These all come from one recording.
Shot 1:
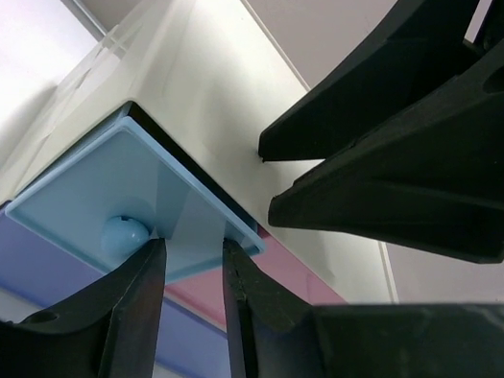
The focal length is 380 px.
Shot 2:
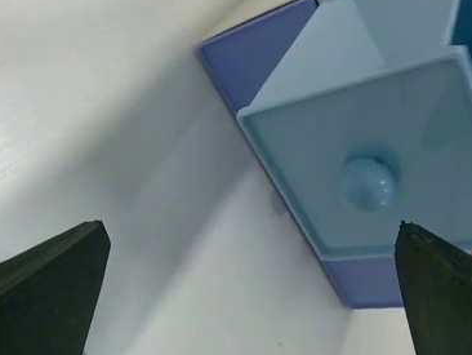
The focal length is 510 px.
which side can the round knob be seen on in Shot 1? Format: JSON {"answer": "left"}
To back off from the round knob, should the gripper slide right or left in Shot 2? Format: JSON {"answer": "left"}
